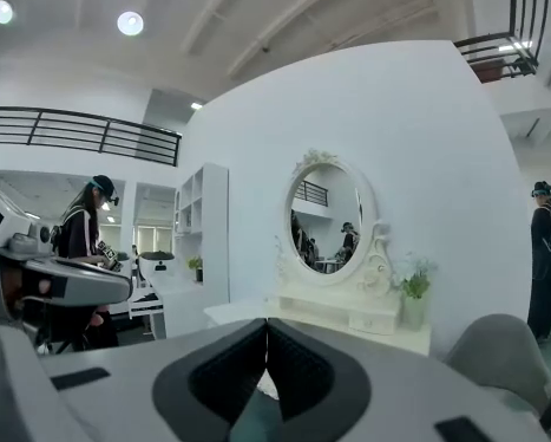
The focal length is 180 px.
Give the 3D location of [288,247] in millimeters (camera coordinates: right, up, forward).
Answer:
(76, -153, 1021)

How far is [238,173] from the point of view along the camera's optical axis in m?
1.517

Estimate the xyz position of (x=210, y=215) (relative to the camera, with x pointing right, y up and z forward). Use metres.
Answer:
(-0.566, 0.048, 1.497)

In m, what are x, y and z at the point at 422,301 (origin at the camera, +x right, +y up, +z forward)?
(0.531, -0.283, 0.505)

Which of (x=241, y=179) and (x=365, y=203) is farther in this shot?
(x=241, y=179)

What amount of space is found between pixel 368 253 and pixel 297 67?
54.70 inches

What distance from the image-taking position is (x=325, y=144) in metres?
0.940

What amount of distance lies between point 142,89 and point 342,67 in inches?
182.81

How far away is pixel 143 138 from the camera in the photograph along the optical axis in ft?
9.531

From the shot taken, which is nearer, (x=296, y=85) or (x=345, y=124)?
(x=345, y=124)

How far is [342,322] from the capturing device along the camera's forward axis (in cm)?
66.8

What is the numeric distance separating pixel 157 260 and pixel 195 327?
132.6cm

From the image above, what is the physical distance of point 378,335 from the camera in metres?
0.531

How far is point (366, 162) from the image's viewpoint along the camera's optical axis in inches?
30.64

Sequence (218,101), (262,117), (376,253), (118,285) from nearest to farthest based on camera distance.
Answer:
(118,285)
(376,253)
(262,117)
(218,101)

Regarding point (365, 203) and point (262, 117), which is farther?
point (262, 117)

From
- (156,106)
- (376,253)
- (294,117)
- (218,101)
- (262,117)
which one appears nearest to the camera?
(376,253)

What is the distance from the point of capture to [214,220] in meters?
1.512

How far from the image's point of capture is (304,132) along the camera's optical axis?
1.046 m

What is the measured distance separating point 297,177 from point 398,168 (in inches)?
20.59

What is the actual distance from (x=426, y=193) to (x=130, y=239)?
3527 mm

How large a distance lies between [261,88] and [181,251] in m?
1.903

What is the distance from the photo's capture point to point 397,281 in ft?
1.756
